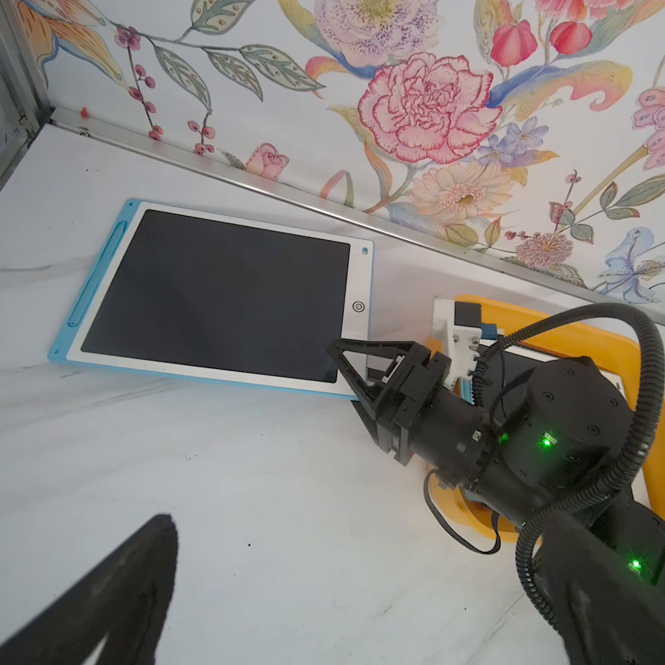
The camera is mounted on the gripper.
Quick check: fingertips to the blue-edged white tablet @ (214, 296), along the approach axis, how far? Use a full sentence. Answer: Along where the gripper points, the separation between its tips and the blue-edged white tablet @ (214, 296) is 314 millimetres.
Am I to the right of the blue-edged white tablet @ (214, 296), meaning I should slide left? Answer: Yes
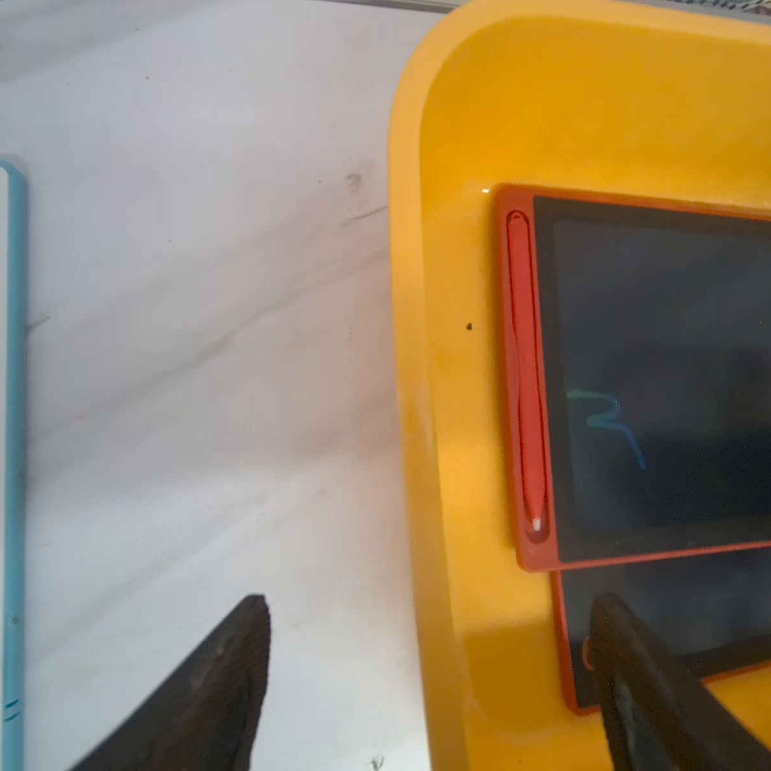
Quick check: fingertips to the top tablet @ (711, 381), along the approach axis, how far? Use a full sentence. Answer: Along where the gripper points, the separation between its tips and the top tablet @ (711, 381) is 105 millimetres.
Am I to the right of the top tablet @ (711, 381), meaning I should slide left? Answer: No
